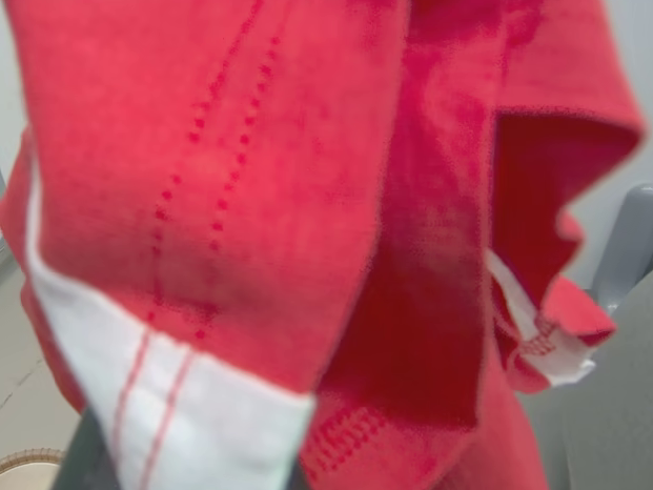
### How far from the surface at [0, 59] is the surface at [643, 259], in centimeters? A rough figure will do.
93 centimeters.

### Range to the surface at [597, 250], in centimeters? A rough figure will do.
76 centimeters.

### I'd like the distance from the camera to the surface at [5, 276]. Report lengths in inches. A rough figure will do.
34 inches.

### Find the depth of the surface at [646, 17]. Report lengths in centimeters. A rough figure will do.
59 centimeters.

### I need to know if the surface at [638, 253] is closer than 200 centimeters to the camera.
Yes.

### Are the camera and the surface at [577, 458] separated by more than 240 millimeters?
Yes.

